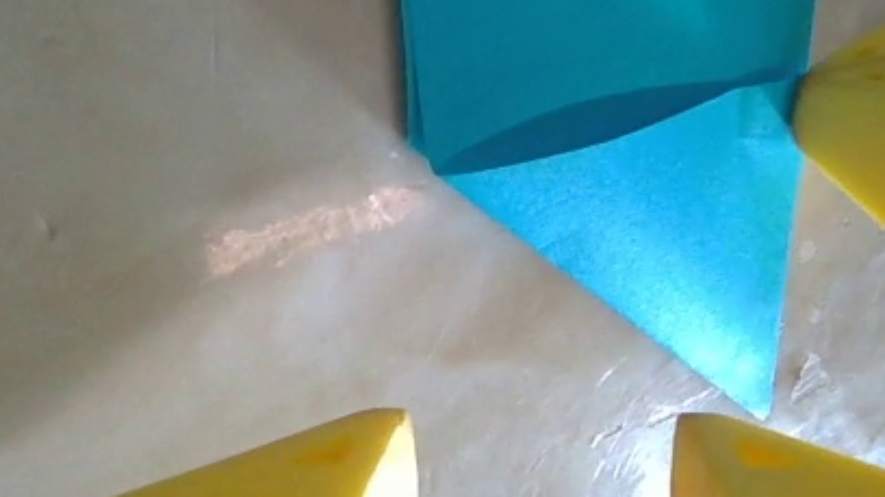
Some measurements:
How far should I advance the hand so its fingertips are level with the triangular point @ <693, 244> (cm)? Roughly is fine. 8 centimeters
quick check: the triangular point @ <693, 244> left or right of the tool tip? right
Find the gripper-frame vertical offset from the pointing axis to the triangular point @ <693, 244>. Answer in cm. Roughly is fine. down: 2 centimeters
